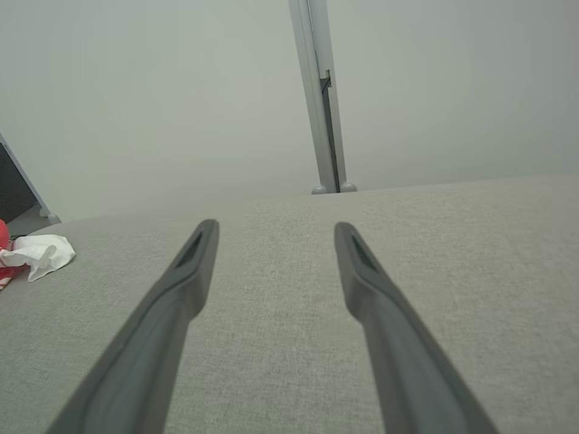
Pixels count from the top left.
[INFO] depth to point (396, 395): 61 mm
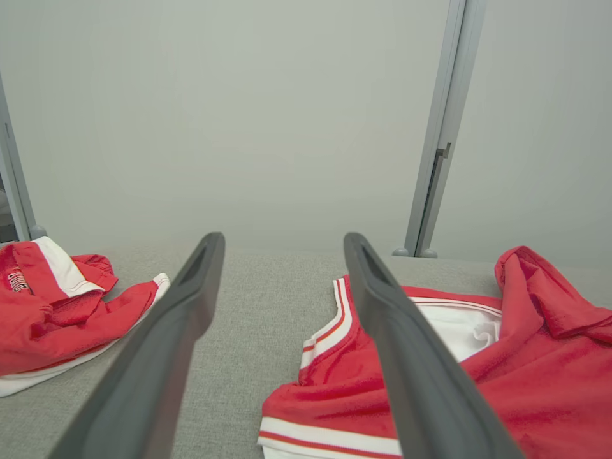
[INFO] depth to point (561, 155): 682 mm
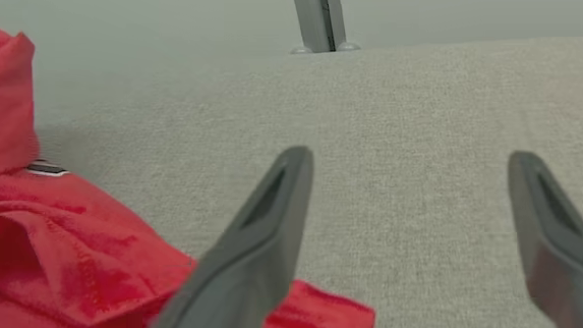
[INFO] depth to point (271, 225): 86 mm
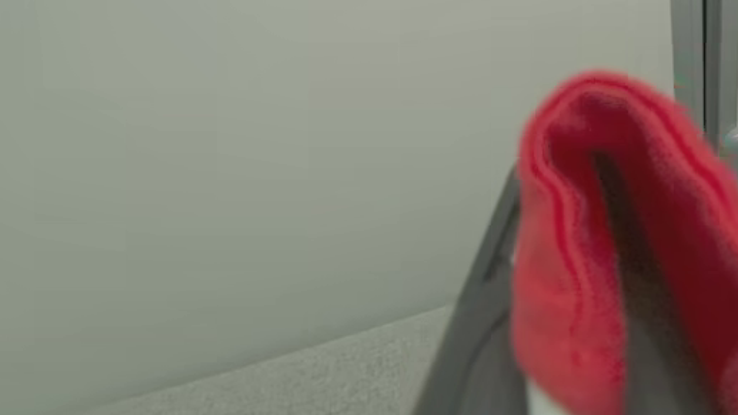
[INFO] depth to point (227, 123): 526 mm
